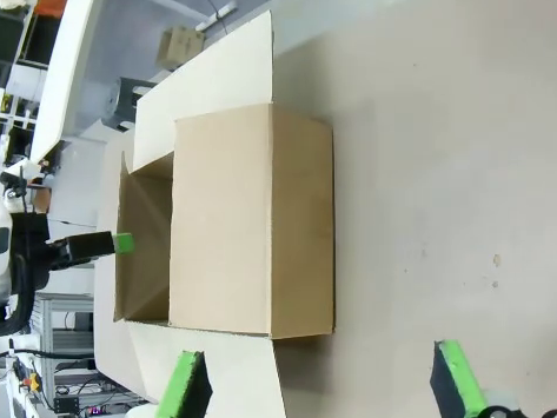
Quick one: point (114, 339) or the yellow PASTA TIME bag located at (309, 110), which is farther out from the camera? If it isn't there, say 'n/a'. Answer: n/a
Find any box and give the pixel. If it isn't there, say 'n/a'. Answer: (243, 226)
